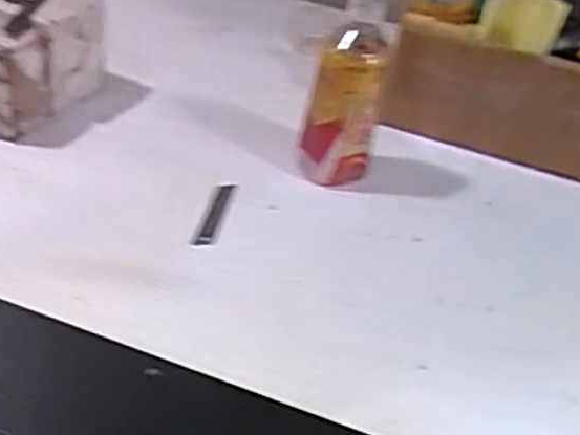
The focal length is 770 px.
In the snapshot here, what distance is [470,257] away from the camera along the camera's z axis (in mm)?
710

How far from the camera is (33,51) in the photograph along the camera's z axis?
71.4 centimetres

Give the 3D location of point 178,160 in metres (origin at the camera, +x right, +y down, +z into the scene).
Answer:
(-0.110, -0.056, 0.756)

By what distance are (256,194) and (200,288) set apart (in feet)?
0.49

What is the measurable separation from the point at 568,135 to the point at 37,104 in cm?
54.3

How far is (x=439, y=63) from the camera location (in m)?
0.80

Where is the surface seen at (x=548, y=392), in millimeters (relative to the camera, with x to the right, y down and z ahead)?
(192, 131, 599)

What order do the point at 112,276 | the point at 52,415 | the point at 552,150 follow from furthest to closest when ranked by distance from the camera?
the point at 552,150 → the point at 112,276 → the point at 52,415

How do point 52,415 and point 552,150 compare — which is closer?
point 52,415

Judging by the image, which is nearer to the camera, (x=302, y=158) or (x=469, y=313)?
(x=469, y=313)

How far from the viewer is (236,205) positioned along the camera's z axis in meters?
0.72

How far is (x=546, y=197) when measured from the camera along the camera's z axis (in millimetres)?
791

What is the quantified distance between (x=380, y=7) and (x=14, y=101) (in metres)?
0.35

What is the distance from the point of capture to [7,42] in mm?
702

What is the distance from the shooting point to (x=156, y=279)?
622 mm

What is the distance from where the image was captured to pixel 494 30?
2.557 feet

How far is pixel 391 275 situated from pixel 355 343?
98mm

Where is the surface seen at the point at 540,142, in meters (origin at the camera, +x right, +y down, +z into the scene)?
(0.259, -0.079, 0.831)

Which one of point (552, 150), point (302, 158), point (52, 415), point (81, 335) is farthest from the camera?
point (552, 150)

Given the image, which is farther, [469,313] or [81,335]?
[469,313]

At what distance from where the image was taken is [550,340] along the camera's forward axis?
0.65 m

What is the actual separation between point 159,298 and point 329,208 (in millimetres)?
215

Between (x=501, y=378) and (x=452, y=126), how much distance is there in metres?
0.36
